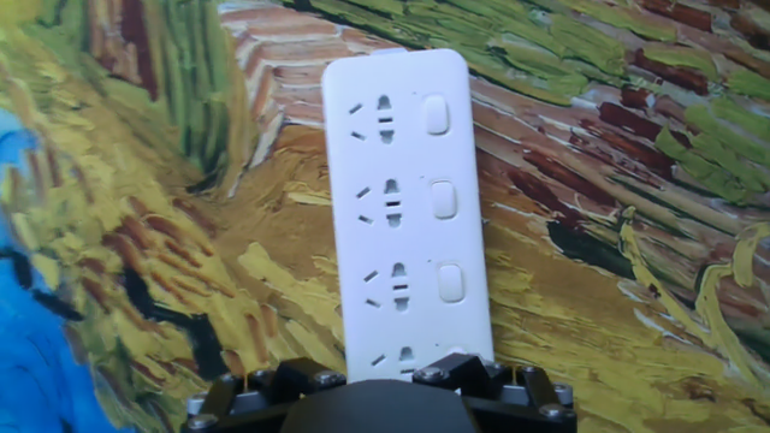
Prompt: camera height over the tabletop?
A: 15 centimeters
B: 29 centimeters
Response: B: 29 centimeters

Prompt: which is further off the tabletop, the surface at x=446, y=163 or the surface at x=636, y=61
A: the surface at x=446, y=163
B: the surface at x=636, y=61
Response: A: the surface at x=446, y=163

